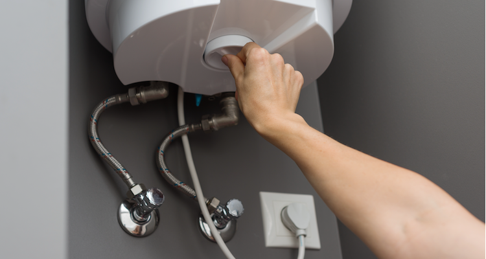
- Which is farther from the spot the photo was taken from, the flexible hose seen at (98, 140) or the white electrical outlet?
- The white electrical outlet.
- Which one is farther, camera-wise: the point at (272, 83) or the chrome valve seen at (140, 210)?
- The chrome valve seen at (140, 210).
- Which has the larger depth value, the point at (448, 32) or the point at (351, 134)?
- The point at (351, 134).
